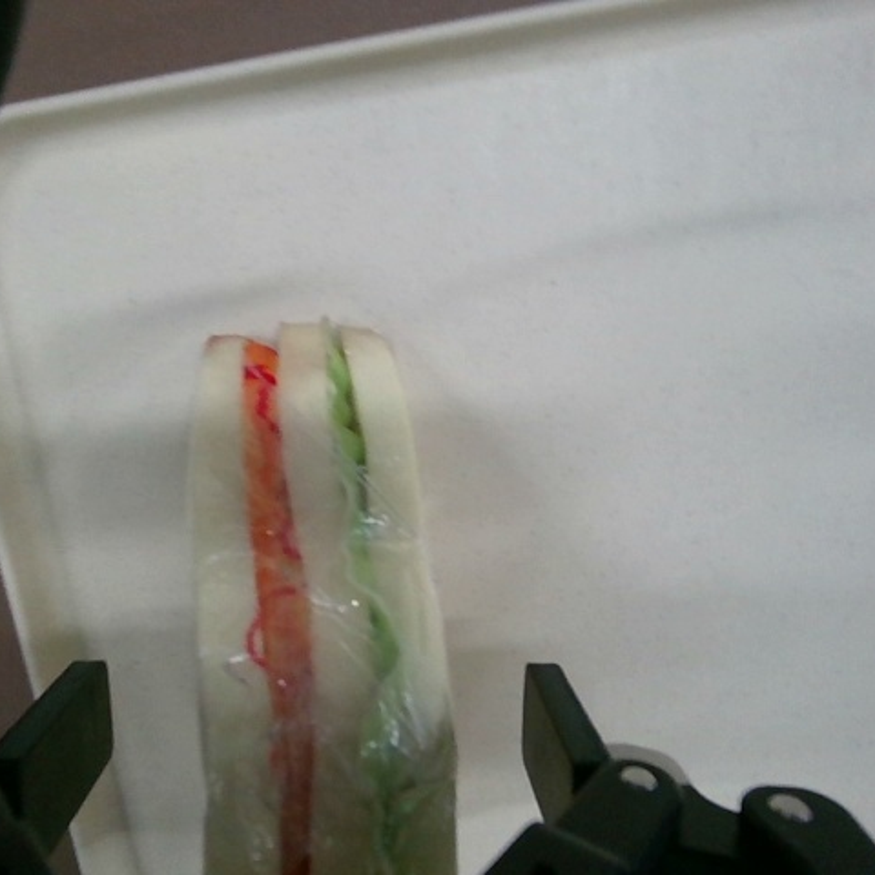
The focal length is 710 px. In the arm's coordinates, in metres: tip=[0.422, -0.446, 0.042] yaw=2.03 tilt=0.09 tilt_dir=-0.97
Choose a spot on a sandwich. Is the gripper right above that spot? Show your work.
Sandwich: pixel (314, 545)
Where the gripper would land: (322, 673)
Error right in the picture ≈ 0.003 m
Error up in the picture ≈ 0.037 m
Picture right, in the arm's axes = (cos(yaw), sin(yaw)) = (cos(2.03), sin(2.03)) = (-0.443, 0.896)
Picture up, in the arm's axes = (-sin(yaw), cos(yaw)) = (-0.896, -0.443)
Move = error right × picture right + error up × picture up = 0.003 × (-0.443, 0.896) + 0.037 × (-0.896, -0.443) = (-0.034, -0.014) m
New position = tip + move = (0.422, -0.446) + (-0.034, -0.014) = (0.388, -0.460) m
Length of the move = √((-0.034)² + (-0.014)²) = 0.037 m
Lined up (within 0.02 m)? 0.037 ≥ 0.02, so no
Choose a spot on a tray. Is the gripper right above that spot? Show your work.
Tray: pixel (697, 365)
Where the gripper would land: (322, 673)
Error right in the picture ≈ 0.093 m
Error up in the picture ≈ 0.068 m
Picture right, in the arm's axes = (cos(yaw), sin(yaw)) = (cos(2.03), sin(2.03)) = (-0.443, 0.896)
Picture up, in the arm's axes = (-sin(yaw), cos(yaw)) = (-0.896, -0.443)
Move = error right × picture right + error up × picture up = 0.093 × (-0.443, 0.896) + 0.068 × (-0.896, -0.443) = (-0.102, 0.053) m
New position = tip + move = (0.422, -0.446) + (-0.102, 0.053) = (0.320, -0.393) m
Length of the move = √((-0.102)² + 0.053²) = 0.115 m
Lined up (within 0.02 m)? 0.115 ≥ 0.02, so no
